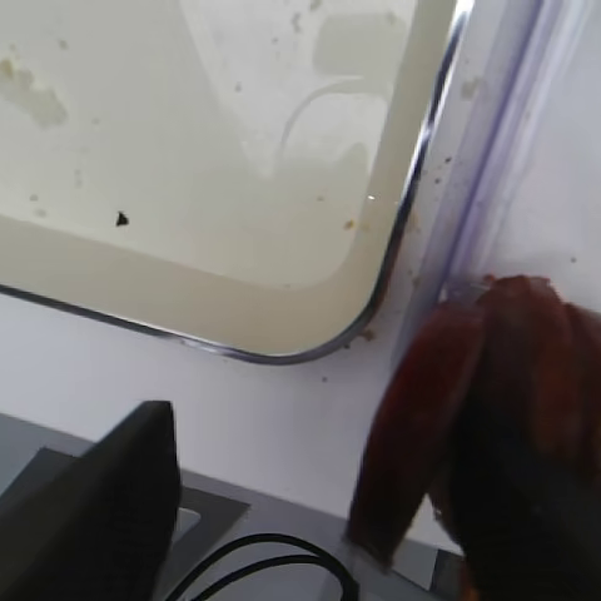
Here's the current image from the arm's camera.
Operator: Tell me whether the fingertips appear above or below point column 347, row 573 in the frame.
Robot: above
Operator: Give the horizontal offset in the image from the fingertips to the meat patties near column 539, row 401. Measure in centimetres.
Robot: right 4
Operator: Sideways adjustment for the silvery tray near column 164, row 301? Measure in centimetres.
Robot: left 4
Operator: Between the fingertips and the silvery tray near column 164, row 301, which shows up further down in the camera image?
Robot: the fingertips
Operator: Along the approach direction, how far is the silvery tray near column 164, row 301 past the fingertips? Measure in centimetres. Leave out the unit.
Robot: 5
